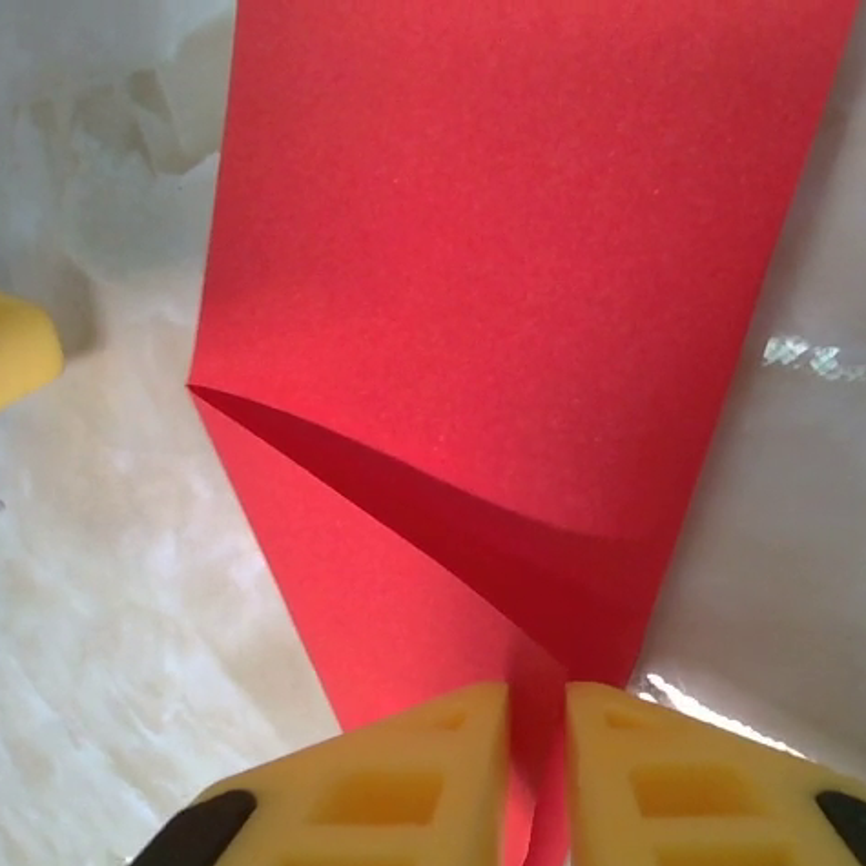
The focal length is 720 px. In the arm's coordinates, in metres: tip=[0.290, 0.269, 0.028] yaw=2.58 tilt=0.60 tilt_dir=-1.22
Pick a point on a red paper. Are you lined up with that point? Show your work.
Red paper: pixel (500, 214)
Where the gripper would land, going straight down: (585, 674)
Error right in the image ≈ -0.013 m
Error up in the image ≈ 0.068 m
Image right, in the arm's axes = (cos(yaw), sin(yaw)) = (cos(2.58), sin(2.58)) = (-0.846, 0.533)
Image up, in the arm's axes = (-sin(yaw), cos(yaw)) = (-0.533, -0.846)
Move = error right × image right + error up × image up = -0.013 × (-0.846, 0.533) + 0.068 × (-0.533, -0.846) = (-0.025, -0.064) m
New position = tip + move = (0.290, 0.269) + (-0.025, -0.064) = (0.265, 0.205) m
Distance to move = √((-0.025)² + (-0.064)²) = 0.069 m
Lined up (within 0.02 m)? 0.069 ≥ 0.02, so no
